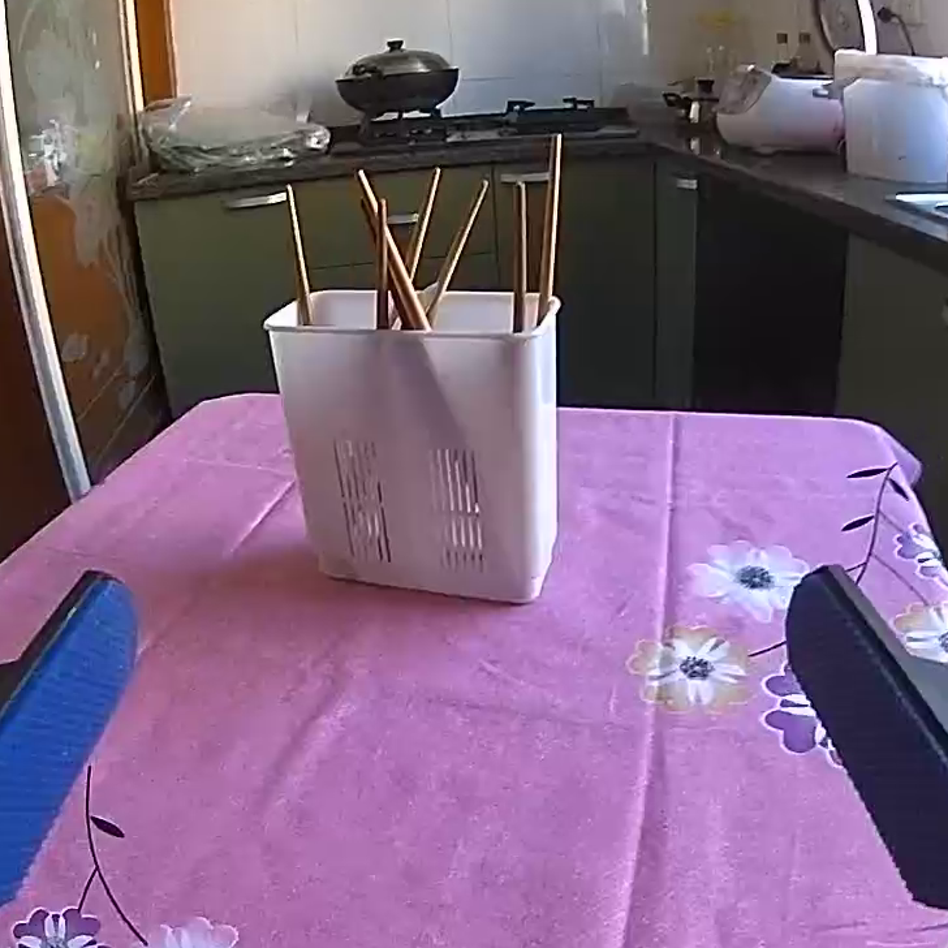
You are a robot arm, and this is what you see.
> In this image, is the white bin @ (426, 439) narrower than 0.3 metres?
Yes
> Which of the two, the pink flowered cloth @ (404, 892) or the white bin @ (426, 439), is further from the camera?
Probably the white bin.
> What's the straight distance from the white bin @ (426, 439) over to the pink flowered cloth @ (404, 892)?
Close to 8.4 inches.
